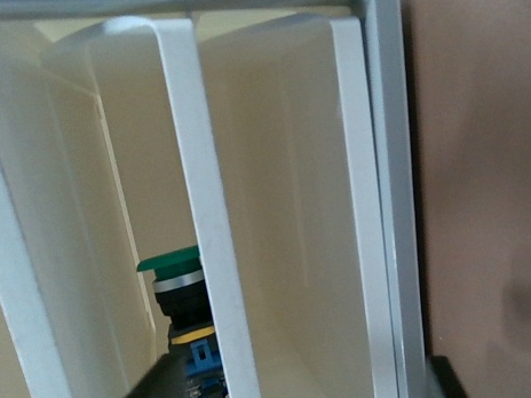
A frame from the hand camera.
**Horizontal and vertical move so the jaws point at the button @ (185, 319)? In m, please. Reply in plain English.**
0.061 metres to the left and 0.007 metres up, then it's aligned.

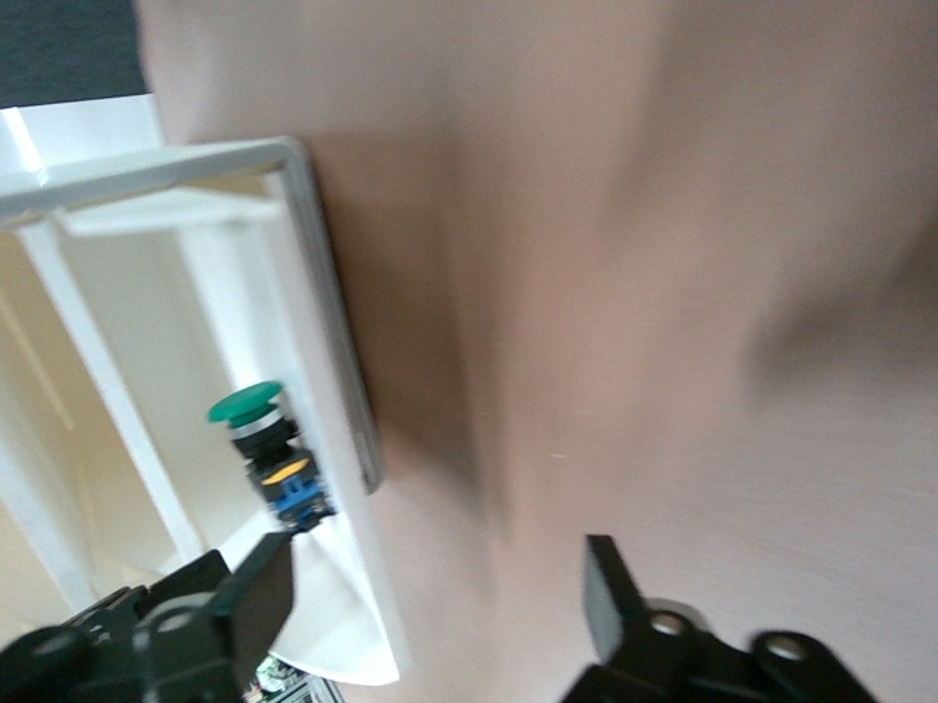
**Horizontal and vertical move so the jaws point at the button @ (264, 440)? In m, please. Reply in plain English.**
0.104 metres to the left and 0.005 metres up, then it's aligned.

